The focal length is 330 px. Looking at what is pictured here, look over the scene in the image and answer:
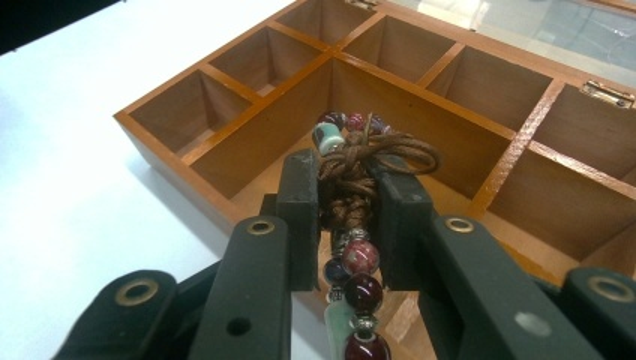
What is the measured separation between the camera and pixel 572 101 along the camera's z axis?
0.632 feet

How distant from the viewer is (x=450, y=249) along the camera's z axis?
0.217 ft

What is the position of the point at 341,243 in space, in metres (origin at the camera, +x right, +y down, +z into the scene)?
(0.007, 0.018, 0.091)

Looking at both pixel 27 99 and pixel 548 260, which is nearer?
pixel 548 260

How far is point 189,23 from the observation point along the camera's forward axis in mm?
348

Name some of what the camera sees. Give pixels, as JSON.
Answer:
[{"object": "beaded bracelet", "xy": [350, 188]}]

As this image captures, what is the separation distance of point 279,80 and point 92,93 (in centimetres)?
16.9

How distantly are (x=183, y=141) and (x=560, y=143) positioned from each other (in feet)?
0.841

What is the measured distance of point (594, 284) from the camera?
0.059m

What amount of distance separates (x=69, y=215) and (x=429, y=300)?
0.234m

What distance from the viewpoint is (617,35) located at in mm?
317

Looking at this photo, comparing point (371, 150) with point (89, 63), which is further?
point (89, 63)

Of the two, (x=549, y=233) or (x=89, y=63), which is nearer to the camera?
(x=549, y=233)

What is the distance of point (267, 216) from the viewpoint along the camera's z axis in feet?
0.256

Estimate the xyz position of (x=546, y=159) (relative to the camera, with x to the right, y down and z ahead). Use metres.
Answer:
(0.114, -0.010, 0.160)

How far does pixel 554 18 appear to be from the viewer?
1.111 feet

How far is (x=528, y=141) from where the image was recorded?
16.5 centimetres

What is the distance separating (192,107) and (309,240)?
0.586 ft
